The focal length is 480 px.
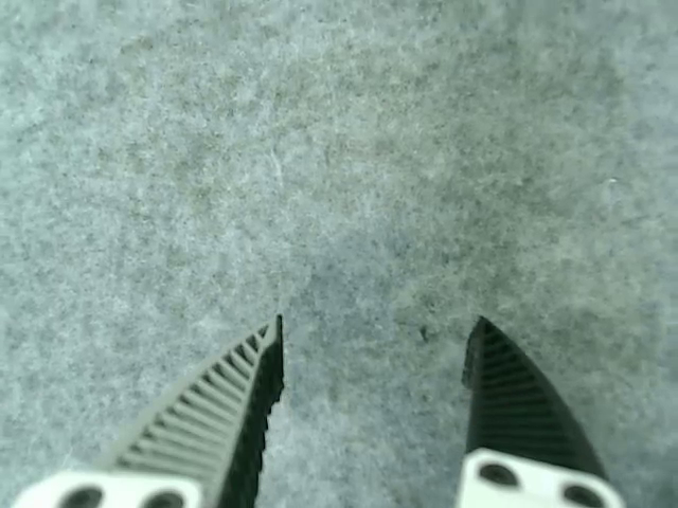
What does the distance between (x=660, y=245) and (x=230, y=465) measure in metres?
0.14

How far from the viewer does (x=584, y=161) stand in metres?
0.15

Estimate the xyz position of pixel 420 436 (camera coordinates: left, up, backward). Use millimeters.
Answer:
(-25, -55, -145)

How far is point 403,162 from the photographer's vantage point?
151 mm

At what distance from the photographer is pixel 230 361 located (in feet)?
0.36

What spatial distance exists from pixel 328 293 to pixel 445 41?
0.291 feet

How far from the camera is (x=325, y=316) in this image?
0.486ft

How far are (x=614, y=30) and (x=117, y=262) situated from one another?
0.17m

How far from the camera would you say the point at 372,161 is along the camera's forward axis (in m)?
0.15

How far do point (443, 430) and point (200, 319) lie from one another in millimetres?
82

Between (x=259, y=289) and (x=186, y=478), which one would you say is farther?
(x=259, y=289)

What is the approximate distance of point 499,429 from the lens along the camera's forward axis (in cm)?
8.6

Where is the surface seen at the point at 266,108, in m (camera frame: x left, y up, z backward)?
(0.023, 0.047, -0.153)

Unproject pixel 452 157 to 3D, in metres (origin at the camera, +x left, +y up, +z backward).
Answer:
(-0.036, 0.031, -0.150)

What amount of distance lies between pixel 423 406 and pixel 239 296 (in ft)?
0.21

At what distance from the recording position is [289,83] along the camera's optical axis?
0.504ft

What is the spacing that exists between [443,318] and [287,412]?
0.06 meters

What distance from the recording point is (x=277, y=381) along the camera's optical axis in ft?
0.38

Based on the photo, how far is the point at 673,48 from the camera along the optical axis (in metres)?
0.15

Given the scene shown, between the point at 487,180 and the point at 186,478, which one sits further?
the point at 487,180

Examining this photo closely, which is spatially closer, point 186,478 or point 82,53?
point 186,478
